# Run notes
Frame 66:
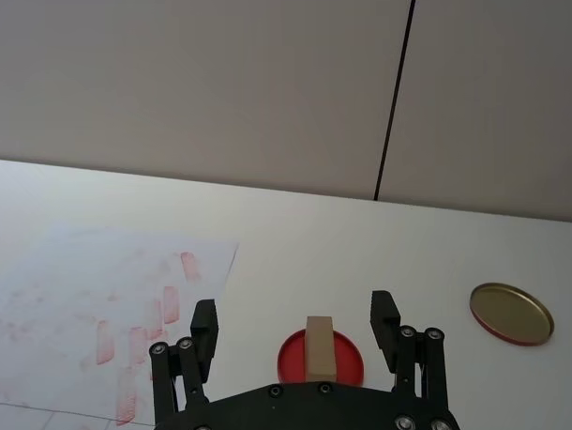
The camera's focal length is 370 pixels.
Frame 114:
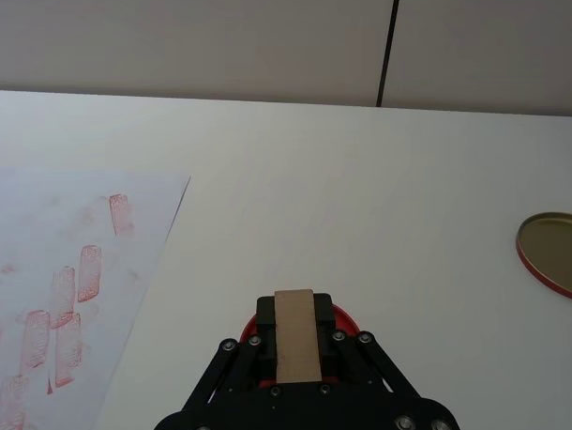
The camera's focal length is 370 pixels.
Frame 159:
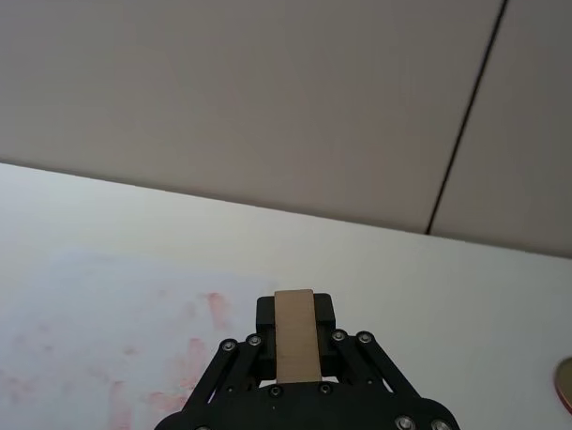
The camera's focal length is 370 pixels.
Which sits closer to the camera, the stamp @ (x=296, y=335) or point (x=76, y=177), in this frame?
In the comparison between the stamp @ (x=296, y=335) and point (x=76, y=177), the closer to the camera is the stamp @ (x=296, y=335).
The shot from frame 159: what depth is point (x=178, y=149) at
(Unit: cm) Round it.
The depth at point (x=178, y=149) is 42 cm.
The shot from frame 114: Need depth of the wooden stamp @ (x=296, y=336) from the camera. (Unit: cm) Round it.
The wooden stamp @ (x=296, y=336) sits 15 cm from the camera.
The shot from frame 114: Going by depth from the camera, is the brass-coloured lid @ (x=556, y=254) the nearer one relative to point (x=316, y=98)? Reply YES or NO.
YES
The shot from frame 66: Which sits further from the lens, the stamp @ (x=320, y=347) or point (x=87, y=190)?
Between point (x=87, y=190) and the stamp @ (x=320, y=347), the one lying at greater depth is point (x=87, y=190).
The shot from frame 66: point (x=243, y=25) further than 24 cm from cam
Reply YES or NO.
YES
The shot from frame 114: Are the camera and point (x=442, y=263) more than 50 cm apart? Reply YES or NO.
NO
